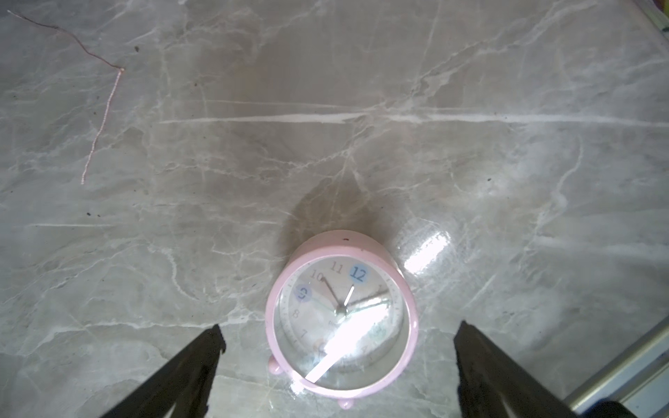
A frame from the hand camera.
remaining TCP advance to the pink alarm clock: 3.7cm
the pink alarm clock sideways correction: Right: 0.3cm
